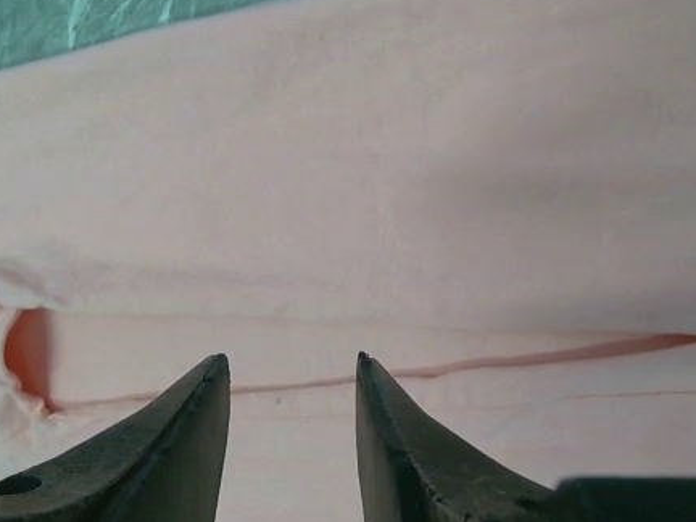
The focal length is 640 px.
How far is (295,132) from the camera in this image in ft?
0.760

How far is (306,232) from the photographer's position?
9.27 inches

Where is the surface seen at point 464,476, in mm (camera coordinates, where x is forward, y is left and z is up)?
(80, -15, -28)

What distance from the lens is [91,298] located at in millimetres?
280

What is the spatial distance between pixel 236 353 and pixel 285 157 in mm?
82

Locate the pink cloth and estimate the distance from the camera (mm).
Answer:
(427, 184), 216 mm

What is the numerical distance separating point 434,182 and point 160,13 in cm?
12.8

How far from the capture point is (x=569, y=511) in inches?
1.34

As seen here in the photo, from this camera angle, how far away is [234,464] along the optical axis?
0.263m

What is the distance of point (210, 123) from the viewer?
0.802ft

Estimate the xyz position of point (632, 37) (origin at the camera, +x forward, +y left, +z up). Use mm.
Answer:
(188, -81, 64)

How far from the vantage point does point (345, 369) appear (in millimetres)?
238

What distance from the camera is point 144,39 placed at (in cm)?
24.7

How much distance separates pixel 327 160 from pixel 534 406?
0.111m

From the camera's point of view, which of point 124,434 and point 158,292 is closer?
point 124,434

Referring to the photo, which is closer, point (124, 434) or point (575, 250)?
point (124, 434)

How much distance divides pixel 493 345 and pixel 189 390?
12.5cm

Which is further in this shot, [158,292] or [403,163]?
[158,292]
